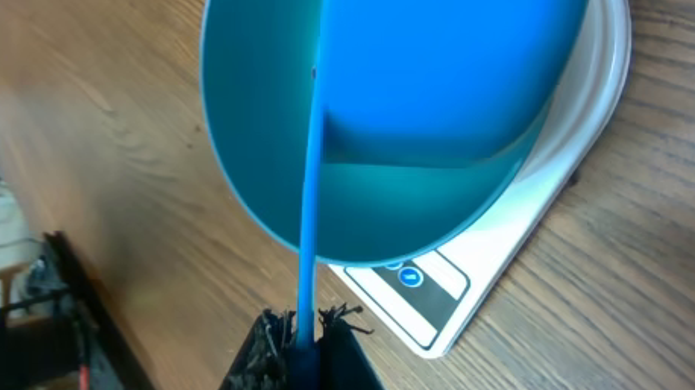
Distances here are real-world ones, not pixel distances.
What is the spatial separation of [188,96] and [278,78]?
0.187m

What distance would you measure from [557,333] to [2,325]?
0.475m

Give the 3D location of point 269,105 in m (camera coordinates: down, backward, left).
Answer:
(-0.047, -0.253, 0.041)

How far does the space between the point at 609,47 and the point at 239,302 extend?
0.309 metres

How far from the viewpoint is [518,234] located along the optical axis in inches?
9.05

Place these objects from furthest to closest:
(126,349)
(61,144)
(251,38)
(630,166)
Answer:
(61,144) → (126,349) → (251,38) → (630,166)

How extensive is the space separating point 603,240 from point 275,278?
0.718ft

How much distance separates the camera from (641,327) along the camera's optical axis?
0.734 feet

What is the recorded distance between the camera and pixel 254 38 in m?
0.244

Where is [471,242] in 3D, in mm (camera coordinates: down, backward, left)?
(22, -244, -59)

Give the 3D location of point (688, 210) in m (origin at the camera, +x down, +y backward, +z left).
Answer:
(0.006, -0.209, -0.138)

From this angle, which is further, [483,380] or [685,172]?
[483,380]

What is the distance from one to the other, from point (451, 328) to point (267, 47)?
0.566 feet

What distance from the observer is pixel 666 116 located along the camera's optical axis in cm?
20.9

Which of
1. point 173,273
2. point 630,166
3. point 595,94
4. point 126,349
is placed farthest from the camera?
point 126,349

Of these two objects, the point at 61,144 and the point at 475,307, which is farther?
the point at 61,144

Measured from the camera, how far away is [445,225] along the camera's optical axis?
0.590ft

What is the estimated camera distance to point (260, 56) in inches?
9.78

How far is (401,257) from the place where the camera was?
17.3 centimetres

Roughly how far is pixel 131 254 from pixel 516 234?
40.2 cm

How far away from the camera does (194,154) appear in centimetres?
41.5

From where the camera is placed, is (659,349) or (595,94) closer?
(595,94)

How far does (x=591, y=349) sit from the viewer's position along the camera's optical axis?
237mm
